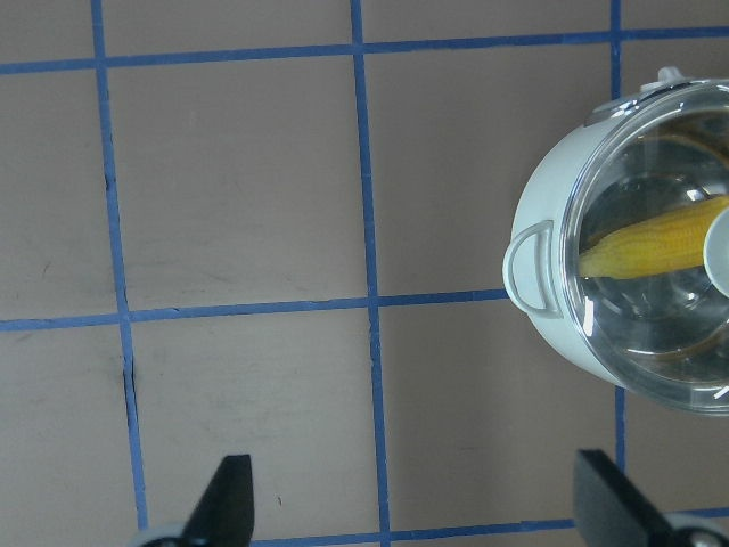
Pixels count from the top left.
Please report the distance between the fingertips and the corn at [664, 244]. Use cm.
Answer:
34.6 centimetres
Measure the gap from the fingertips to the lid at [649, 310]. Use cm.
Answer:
38.4 centimetres
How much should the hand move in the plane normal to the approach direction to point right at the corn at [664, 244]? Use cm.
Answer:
right: 22.1 centimetres, up: 5.5 centimetres
